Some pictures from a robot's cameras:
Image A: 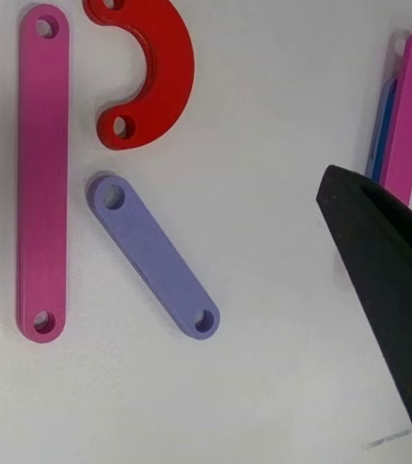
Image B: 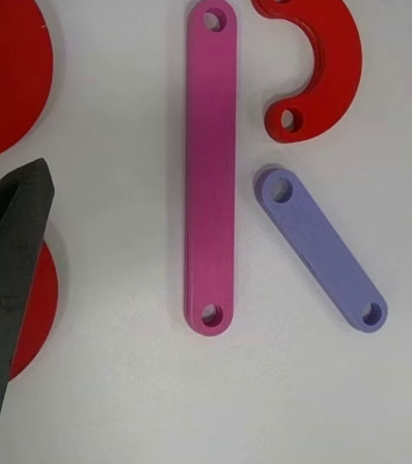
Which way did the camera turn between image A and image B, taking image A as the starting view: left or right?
left

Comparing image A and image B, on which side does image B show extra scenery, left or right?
left

